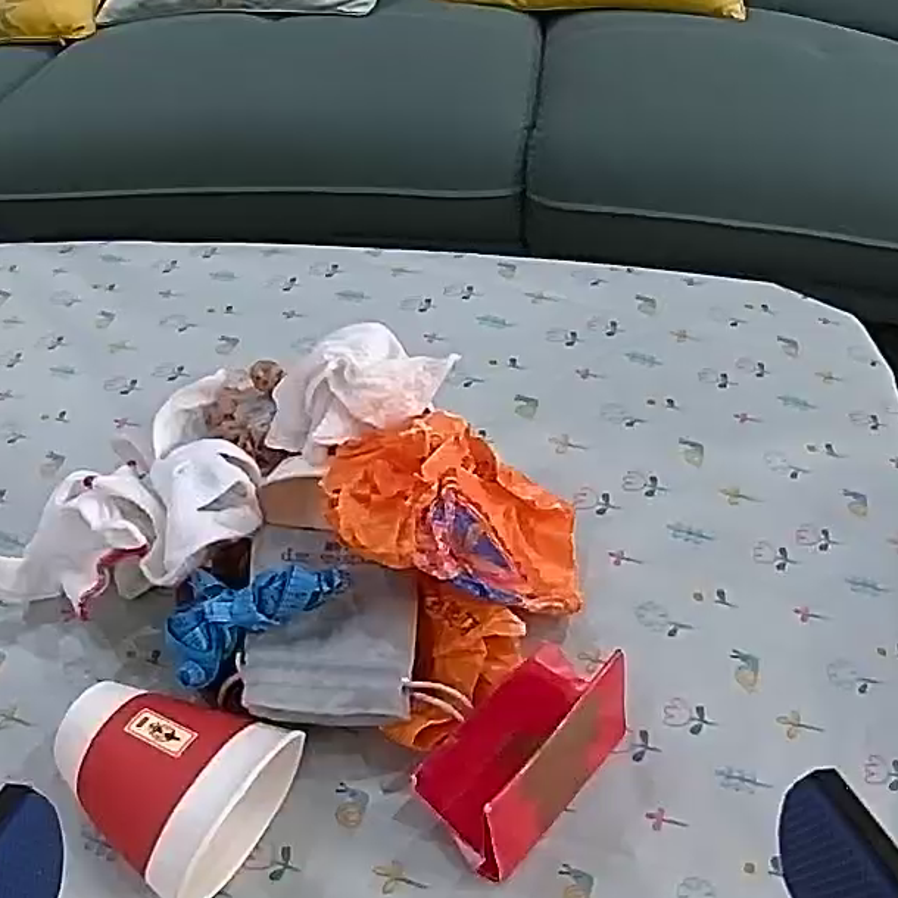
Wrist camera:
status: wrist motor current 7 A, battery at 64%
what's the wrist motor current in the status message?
7 A
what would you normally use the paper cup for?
holding drinks
What size is the red box near (530, 766) along its longest edge, in meters? Leave out the unit.
0.087
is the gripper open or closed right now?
the gripper is open, with its two fingers far apart.
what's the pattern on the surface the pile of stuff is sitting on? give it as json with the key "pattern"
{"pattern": "small flowers and leaves"}
